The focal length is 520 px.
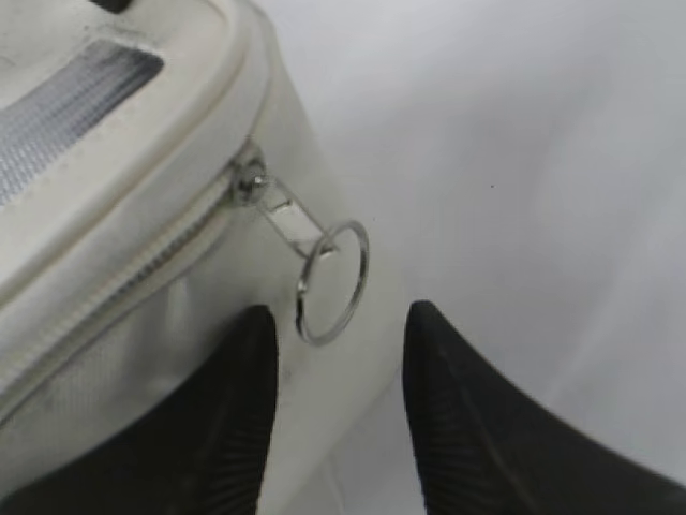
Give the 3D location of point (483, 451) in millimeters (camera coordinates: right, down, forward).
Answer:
(17, 27, 67)

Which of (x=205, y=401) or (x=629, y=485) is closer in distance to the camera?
(x=629, y=485)

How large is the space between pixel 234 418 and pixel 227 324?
0.03m

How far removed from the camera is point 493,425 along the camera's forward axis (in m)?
0.07

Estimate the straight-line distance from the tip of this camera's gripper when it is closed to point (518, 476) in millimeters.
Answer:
64

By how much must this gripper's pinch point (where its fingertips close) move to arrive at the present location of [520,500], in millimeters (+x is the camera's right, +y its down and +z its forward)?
(19, 2, -66)

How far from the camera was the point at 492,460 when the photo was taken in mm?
64

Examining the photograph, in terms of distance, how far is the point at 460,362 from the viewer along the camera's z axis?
0.09 meters

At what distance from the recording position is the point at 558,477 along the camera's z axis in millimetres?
60

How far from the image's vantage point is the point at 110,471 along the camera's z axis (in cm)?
6.3

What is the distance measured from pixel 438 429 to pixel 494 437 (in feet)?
0.07

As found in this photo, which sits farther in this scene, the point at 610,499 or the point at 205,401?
the point at 205,401

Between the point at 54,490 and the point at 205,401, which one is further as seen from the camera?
the point at 205,401

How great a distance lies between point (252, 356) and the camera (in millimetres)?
94

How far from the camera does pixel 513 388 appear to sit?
0.08m

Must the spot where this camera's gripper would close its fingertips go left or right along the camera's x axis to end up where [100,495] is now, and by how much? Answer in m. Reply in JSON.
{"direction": "left", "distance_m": 0.026}

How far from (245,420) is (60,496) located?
3.5cm

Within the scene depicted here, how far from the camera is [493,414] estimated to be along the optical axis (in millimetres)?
76

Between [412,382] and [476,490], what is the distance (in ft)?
0.14

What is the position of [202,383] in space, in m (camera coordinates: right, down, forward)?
(-0.023, 0.023, 0.085)

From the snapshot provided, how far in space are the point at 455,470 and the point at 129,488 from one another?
0.04 metres

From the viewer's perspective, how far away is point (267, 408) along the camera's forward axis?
0.11 meters

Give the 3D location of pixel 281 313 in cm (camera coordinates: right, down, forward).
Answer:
(-1.6, 1.9, 12.9)
